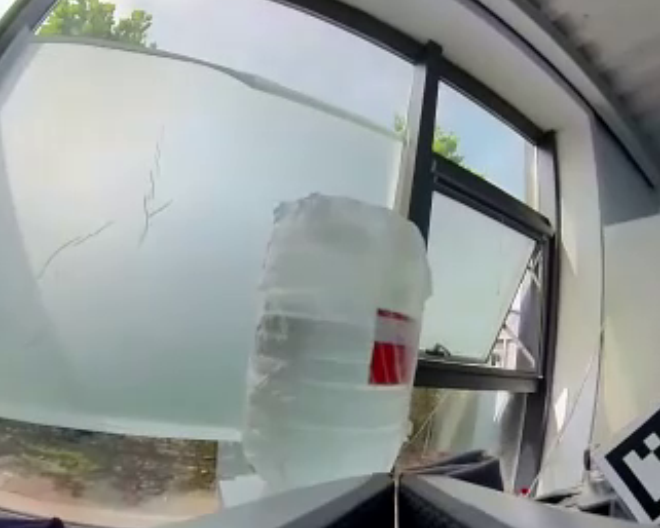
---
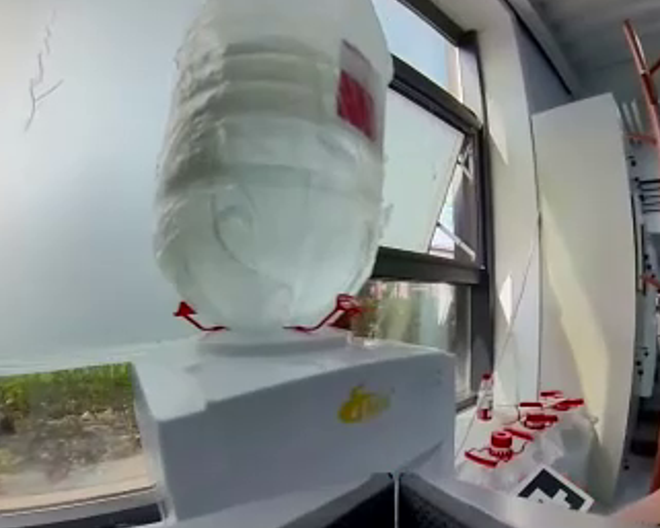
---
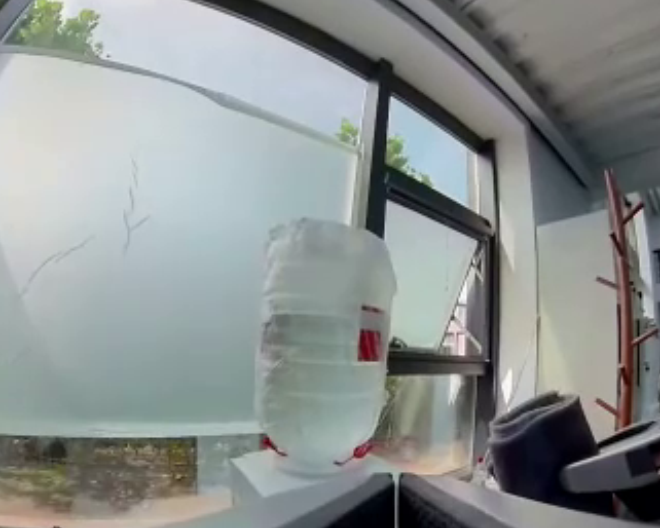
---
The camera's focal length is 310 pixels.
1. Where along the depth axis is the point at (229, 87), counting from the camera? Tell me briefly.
Close to 1.23 m.
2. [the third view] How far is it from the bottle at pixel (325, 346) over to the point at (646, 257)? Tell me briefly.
approx 7.23 m
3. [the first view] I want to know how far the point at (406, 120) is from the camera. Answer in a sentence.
The point at (406, 120) sits about 1.32 m away.
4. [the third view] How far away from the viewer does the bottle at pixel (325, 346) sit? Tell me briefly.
Around 0.51 m.
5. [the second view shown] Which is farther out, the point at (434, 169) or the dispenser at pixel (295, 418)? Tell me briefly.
Looks like the point at (434, 169).
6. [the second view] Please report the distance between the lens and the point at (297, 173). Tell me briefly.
0.27 m.
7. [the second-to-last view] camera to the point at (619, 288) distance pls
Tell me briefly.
0.92 m from the camera.
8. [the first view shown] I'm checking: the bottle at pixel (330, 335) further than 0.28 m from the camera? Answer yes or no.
Yes
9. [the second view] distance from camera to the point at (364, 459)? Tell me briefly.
Approximately 0.22 m.
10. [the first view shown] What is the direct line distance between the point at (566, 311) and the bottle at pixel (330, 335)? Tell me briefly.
Around 1.47 m.
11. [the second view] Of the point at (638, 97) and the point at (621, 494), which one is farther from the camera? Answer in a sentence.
My answer is the point at (638, 97).
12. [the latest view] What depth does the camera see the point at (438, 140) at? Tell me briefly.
Somewhere near 1.85 m.
